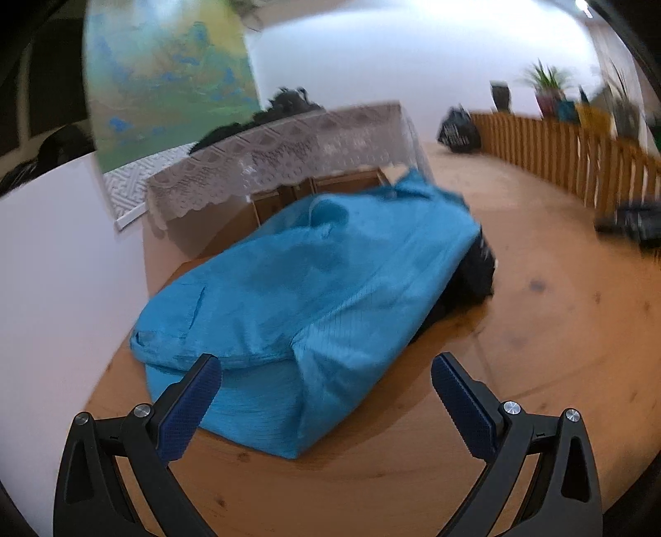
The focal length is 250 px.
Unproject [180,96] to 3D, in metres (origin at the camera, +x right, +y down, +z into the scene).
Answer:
(-0.536, -0.665, 0.647)

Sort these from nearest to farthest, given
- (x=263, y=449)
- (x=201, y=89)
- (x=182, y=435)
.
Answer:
(x=182, y=435) < (x=263, y=449) < (x=201, y=89)

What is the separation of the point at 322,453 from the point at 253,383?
0.391 feet

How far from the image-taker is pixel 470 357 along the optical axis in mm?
258

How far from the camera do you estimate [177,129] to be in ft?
2.194

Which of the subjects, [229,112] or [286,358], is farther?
[229,112]

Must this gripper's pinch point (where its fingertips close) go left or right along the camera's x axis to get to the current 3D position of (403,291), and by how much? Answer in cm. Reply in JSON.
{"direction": "right", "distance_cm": 8.4}

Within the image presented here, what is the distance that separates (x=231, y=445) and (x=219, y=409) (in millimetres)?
52

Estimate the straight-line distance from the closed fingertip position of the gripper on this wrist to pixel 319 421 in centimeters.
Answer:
12.2

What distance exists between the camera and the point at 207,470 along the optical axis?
201 mm

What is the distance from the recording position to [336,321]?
0.837ft

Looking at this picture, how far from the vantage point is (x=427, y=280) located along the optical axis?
265 millimetres

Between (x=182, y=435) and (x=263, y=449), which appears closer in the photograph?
(x=182, y=435)

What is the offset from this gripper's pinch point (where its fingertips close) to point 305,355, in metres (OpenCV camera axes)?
(-0.018, 0.036, 0.093)

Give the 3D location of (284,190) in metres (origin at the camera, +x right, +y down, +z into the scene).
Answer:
(-0.147, -0.307, 0.866)

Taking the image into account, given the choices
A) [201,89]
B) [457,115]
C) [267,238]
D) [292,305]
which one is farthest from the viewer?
[457,115]

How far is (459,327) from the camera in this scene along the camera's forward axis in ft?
0.981

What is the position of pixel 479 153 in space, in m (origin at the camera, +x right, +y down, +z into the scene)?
(0.899, -0.719, 1.164)

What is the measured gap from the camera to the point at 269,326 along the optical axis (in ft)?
1.037

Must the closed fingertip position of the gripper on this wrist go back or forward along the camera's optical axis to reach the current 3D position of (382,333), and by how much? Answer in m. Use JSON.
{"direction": "forward", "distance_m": 0.111}

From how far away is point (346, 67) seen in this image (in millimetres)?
1301

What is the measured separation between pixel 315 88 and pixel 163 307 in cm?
169.7

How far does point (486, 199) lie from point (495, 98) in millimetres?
943

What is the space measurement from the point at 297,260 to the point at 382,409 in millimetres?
223

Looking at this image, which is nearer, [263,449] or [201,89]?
[263,449]

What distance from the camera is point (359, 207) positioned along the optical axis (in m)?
0.378

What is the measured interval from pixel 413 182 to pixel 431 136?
59.35 inches
